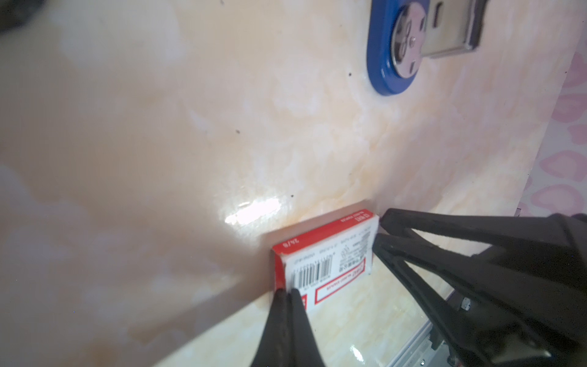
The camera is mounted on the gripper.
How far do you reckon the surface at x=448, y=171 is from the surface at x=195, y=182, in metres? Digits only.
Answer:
0.215
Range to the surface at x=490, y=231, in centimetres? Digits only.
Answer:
11.0
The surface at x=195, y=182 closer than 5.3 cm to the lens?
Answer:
no
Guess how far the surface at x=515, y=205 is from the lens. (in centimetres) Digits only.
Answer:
44.6
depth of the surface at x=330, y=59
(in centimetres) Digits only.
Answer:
8.7
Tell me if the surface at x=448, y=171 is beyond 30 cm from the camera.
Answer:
no
